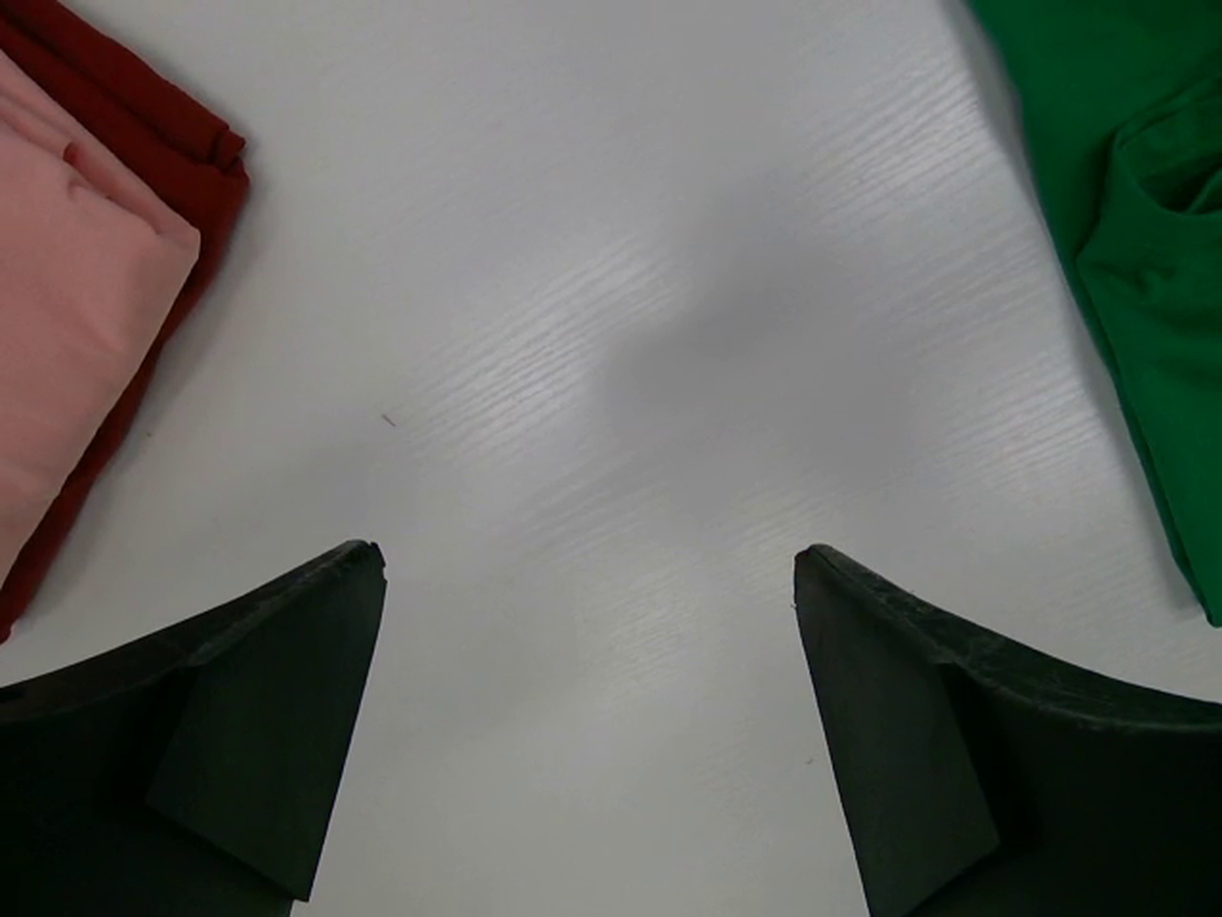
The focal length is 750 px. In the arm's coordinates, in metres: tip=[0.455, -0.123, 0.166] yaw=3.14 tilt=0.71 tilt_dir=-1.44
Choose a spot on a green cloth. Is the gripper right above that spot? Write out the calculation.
Green cloth: pixel (1117, 77)
Spot straight below the gripper: (647, 440)
Offset right in the image ≈ 0.154 m
Offset up in the image ≈ 0.121 m
Image right, in the arm's axes = (cos(yaw), sin(yaw)) = (cos(3.14), sin(3.14)) = (-1.000, 0.002)
Image up, in the arm's axes = (-sin(yaw), cos(yaw)) = (-0.002, -1.000)
Move = offset right · image right + offset up · image up = 0.154 · (-1.000, 0.002) + 0.121 · (-0.002, -1.000) = (-0.154, -0.121) m
New position = tip + move = (0.455, -0.123) + (-0.154, -0.121) = (0.301, -0.244) m
Distance to move = √((-0.154)² + (-0.121)²) = 0.196 m
Lined up (within 0.02 m)? 0.196 ≥ 0.02, so no
